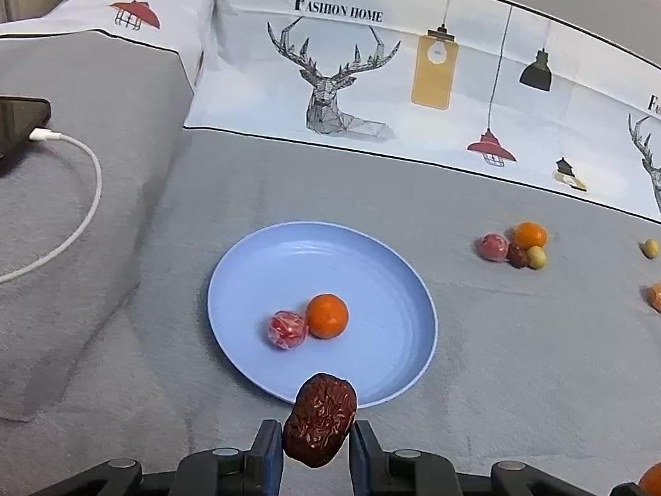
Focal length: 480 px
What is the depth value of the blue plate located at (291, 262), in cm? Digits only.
45.2
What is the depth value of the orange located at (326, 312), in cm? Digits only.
40.0
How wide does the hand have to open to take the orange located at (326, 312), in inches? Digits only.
1.4
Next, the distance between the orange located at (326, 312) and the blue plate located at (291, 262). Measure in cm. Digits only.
7.8
